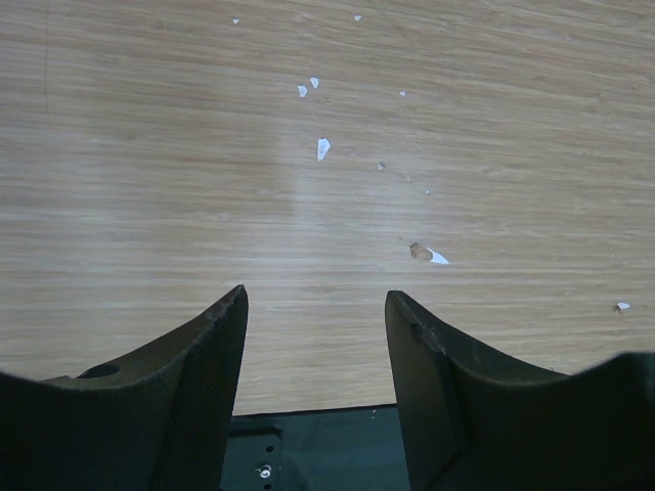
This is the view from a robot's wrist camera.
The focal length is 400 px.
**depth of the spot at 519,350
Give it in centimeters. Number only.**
38.6

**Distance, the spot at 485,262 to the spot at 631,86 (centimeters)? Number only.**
19.0

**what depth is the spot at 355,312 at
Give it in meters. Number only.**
0.334

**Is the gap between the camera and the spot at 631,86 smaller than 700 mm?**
Yes.

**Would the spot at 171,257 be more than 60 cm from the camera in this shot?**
No.

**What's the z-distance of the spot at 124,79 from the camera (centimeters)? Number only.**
25.1

